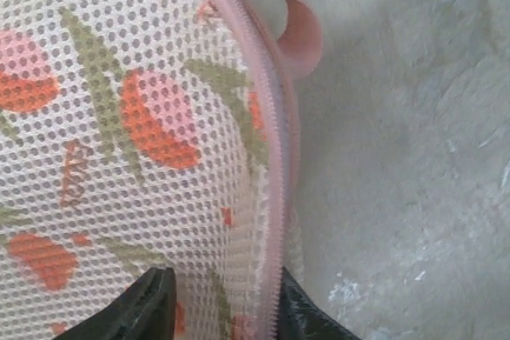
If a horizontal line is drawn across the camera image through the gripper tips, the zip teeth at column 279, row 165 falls above it.
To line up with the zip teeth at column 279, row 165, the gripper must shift right.
